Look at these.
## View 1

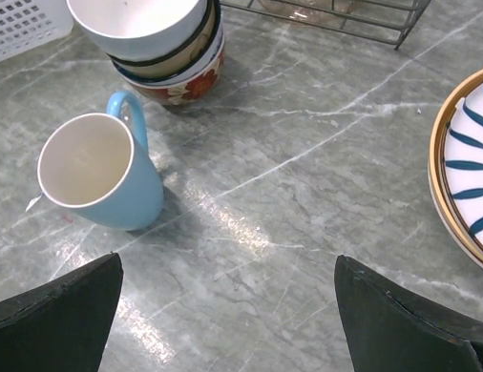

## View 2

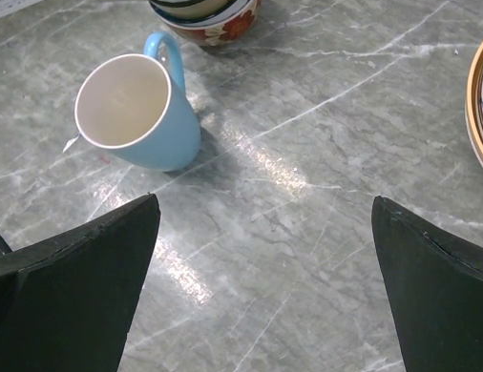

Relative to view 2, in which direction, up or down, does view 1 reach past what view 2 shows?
Up

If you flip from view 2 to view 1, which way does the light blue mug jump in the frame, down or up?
Down

